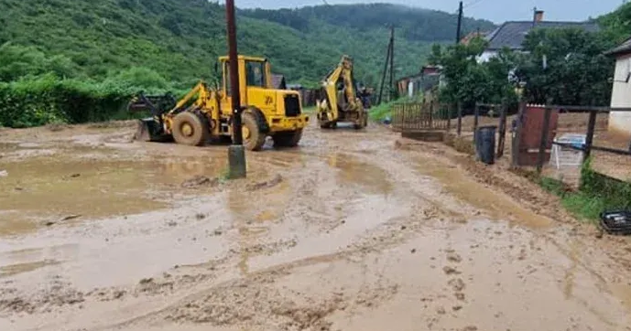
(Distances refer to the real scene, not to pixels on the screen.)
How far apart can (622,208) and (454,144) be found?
8.47m

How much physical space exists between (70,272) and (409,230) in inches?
141

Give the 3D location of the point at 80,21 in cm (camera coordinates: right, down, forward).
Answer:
(-2586, -1588, 5568)

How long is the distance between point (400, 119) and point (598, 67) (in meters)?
8.88

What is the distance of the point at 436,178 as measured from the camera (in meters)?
9.31

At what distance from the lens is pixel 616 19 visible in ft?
80.1

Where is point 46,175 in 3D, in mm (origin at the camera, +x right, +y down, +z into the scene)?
(-5172, 205, 9610)

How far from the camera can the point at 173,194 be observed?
25.7 ft

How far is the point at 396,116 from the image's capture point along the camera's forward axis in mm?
25251

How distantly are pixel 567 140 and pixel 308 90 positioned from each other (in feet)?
125

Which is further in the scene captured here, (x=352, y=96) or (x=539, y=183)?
(x=352, y=96)

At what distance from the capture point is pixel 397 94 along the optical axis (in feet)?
158

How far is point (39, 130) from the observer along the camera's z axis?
1926 centimetres

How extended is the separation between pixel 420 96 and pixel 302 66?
43050 millimetres

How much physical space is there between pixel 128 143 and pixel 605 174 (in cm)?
1328

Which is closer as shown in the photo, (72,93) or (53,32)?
(72,93)

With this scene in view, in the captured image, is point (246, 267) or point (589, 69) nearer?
point (246, 267)

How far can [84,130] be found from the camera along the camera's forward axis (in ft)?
66.2

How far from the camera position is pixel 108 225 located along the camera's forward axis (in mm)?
5942

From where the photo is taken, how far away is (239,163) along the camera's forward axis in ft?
30.1

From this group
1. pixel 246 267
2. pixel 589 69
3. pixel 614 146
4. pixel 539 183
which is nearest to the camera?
pixel 246 267

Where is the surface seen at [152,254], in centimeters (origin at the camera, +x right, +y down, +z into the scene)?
(-161, 90, 485)

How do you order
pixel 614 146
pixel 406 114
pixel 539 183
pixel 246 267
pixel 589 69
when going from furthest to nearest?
pixel 406 114, pixel 589 69, pixel 614 146, pixel 539 183, pixel 246 267
